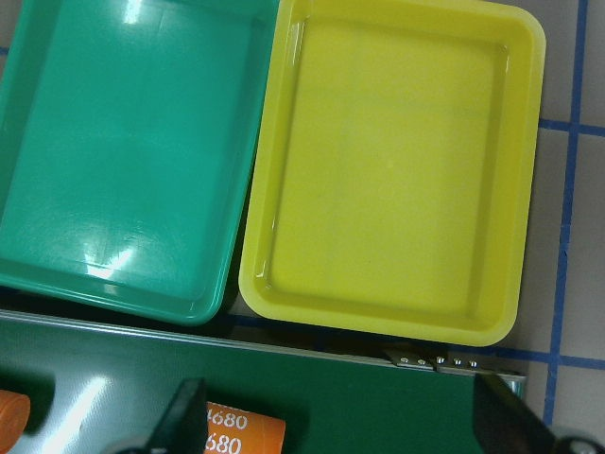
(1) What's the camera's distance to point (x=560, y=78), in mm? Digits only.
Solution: 458
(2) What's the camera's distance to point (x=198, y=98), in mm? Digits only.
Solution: 445
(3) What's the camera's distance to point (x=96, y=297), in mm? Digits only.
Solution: 409
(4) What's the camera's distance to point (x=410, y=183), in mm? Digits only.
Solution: 445
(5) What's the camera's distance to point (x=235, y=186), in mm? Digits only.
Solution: 420
